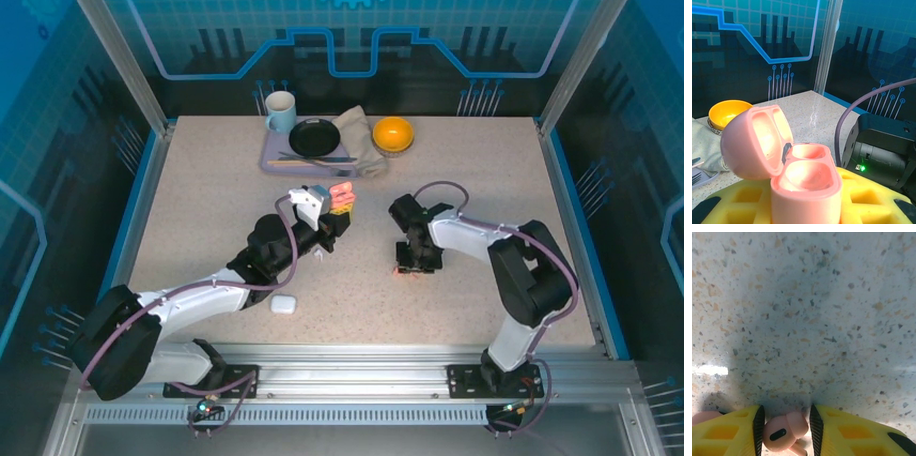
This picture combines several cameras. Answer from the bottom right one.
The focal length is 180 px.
Straight-line range from the fingertips to the pink earbud at column 782, row 431: 0.4 in.
